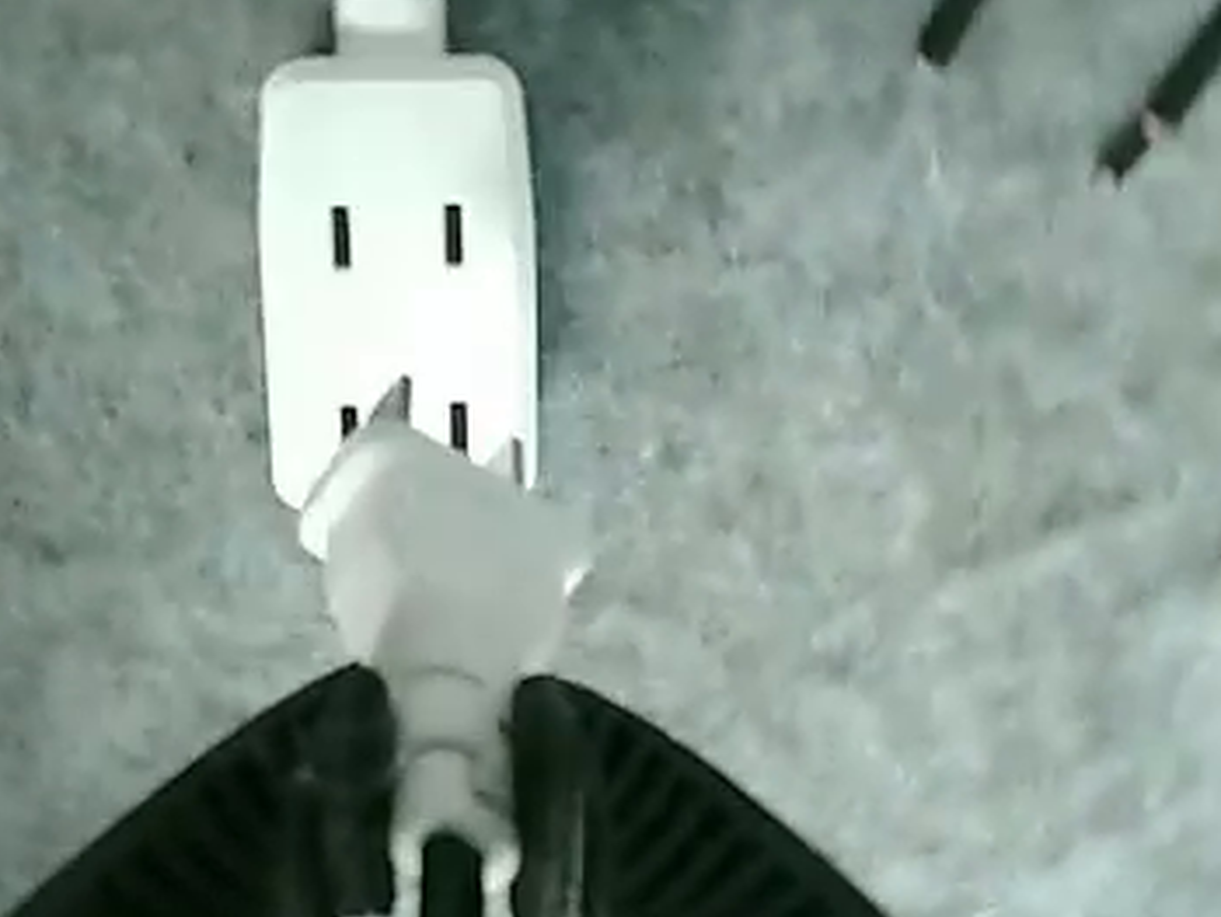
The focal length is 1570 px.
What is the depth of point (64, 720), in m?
0.195
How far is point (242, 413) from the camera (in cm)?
18.7
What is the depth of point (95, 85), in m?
0.174
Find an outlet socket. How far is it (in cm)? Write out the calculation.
Pixel: (399, 228)
Edge pixels: (259, 249), (534, 239)
Apparent size = √((534 − 259)² + (249 − 239)²) = 275 px
True size ≈ 2.9 cm
Depth = focal length × true size / apparent size = 1570 × 2.9 / 275 = 16.6 cm
